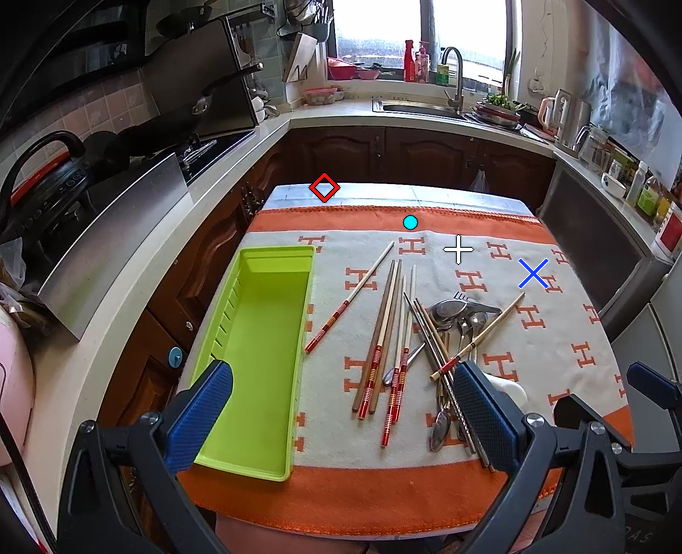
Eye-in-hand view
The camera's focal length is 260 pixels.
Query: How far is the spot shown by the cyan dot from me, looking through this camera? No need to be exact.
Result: approximately 0.48 m
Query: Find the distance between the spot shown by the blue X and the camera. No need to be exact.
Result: approximately 0.38 m
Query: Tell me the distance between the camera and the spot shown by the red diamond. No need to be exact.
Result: approximately 0.60 m
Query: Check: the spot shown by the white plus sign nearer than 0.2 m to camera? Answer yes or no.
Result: no
